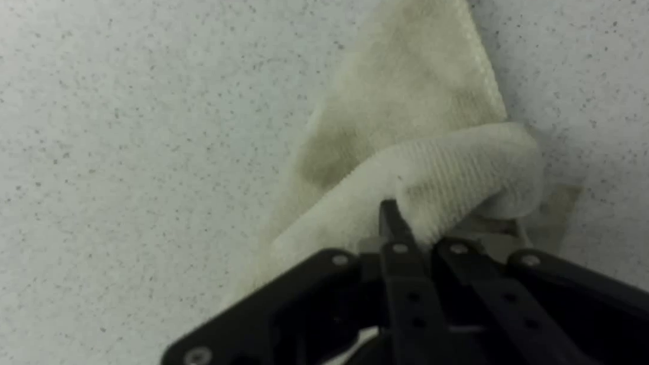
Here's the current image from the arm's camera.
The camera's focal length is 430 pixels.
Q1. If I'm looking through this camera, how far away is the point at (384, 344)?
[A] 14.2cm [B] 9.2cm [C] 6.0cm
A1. B

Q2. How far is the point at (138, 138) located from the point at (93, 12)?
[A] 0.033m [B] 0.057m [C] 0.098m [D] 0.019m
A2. B

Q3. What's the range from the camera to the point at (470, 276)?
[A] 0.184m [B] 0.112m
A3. B

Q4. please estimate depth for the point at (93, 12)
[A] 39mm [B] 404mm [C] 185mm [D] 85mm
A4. C

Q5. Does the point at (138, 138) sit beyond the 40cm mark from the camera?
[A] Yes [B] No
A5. B

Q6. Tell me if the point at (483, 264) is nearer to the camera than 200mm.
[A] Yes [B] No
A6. A

